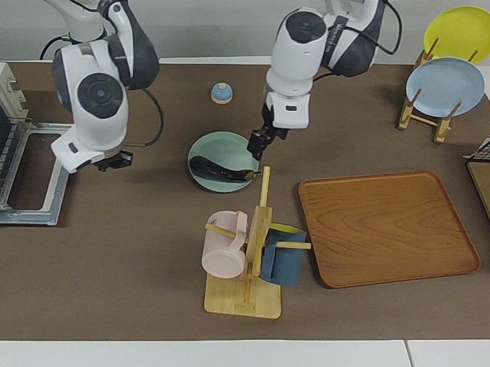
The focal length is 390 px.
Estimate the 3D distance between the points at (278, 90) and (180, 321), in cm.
51.0
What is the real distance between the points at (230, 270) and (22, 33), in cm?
166.5
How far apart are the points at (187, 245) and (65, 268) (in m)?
0.28
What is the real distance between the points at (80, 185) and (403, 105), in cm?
93.8
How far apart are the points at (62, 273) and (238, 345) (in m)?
0.41
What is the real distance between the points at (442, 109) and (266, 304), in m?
0.74
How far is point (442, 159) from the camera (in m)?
1.05
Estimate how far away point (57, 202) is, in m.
0.92
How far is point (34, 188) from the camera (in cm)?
96.6
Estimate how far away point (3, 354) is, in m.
0.77
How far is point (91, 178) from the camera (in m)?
1.00
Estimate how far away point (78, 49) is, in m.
0.64
